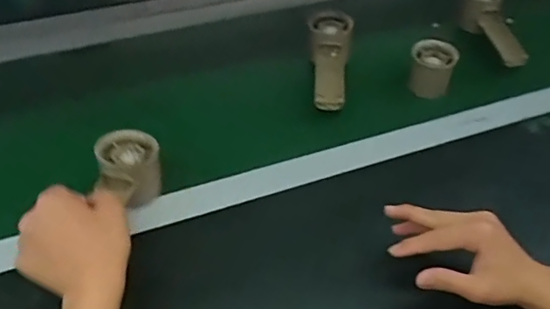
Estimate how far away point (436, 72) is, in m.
0.655
